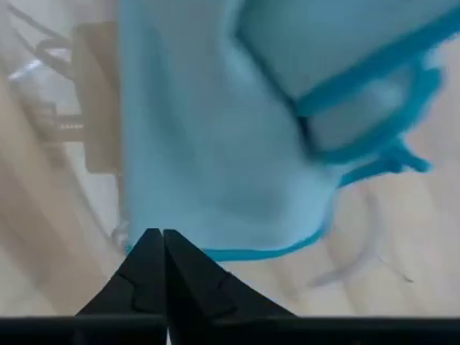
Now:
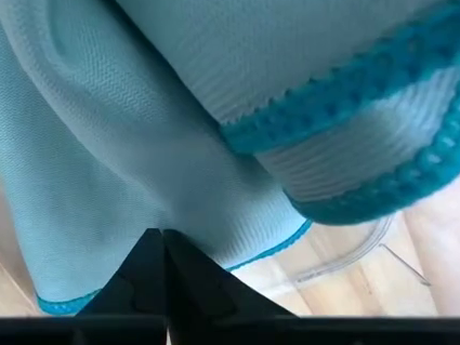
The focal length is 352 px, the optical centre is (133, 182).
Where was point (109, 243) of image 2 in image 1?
hidden
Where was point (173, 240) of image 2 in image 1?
on the gripper
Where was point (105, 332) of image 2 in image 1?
on the gripper
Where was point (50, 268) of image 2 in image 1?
hidden
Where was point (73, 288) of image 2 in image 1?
hidden
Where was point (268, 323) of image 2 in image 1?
on the gripper
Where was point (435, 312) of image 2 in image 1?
out of view
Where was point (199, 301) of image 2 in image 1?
on the gripper
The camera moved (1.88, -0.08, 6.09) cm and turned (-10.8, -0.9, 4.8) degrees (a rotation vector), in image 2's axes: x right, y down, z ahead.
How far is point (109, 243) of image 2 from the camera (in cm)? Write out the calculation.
Same point in image 1: hidden, so can't triangulate
Depth ≈ 12.5 cm
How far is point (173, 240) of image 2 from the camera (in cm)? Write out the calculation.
Same point in image 1: it moves with the camera, so can't triangulate
Depth ≈ 9.6 cm
